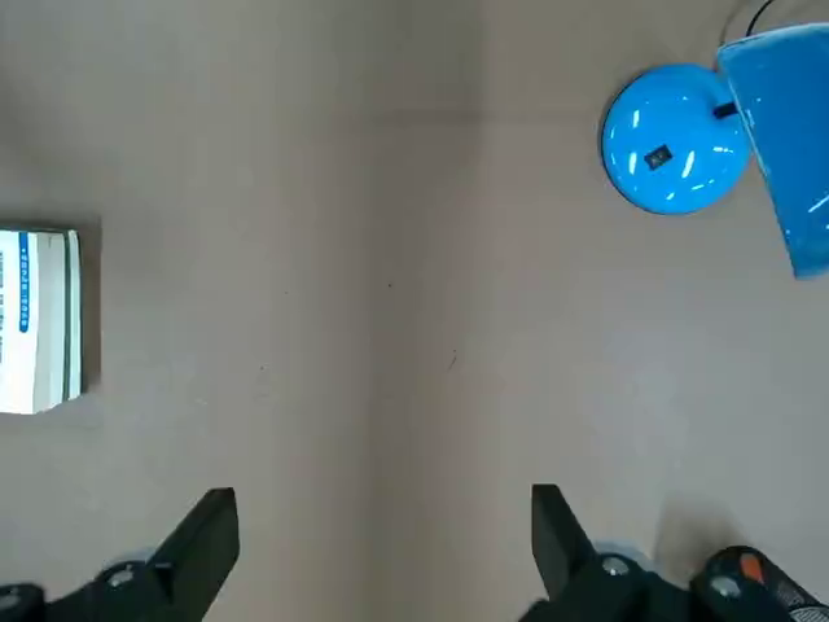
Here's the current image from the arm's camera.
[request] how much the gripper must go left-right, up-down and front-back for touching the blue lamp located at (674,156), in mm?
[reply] 247 millimeters right / 164 millimeters up / 330 millimeters forward
